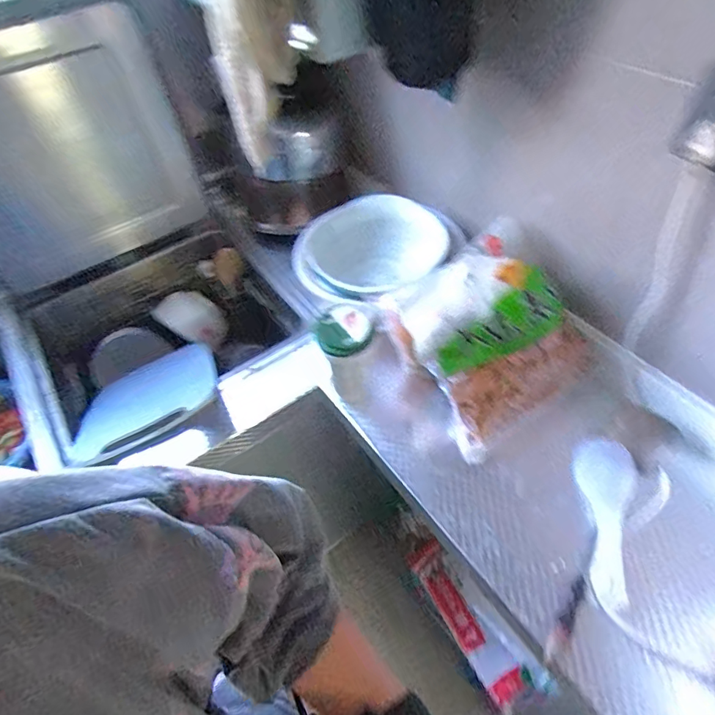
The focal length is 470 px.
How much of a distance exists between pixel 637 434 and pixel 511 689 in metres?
0.558

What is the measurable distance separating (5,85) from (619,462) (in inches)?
43.13

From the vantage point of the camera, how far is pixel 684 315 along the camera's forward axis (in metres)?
0.741

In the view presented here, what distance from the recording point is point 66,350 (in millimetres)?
1028

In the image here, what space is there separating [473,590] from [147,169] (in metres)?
1.111

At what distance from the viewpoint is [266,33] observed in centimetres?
57.6

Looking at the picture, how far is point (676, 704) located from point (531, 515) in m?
0.221

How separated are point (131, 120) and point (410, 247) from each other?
614 millimetres

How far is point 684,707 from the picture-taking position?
0.478 meters

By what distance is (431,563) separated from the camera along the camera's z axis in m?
1.036

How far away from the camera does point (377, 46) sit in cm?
60.5

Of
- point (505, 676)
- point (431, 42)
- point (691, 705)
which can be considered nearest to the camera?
point (691, 705)

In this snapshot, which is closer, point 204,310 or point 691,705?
point 691,705

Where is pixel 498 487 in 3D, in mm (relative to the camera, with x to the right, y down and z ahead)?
(189, 174, 632)

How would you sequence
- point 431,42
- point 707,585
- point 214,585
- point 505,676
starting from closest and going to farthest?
1. point 214,585
2. point 707,585
3. point 431,42
4. point 505,676

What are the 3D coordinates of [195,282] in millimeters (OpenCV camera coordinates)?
(-378, -175, 1100)

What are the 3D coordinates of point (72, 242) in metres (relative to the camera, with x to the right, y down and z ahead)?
(-0.579, -0.234, 0.957)

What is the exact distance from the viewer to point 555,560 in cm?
56.2

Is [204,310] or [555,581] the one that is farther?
[204,310]

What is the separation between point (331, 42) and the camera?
0.584 metres

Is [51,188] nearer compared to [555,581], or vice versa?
[555,581]

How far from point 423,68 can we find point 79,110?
63.9cm

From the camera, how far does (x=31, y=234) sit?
0.920m
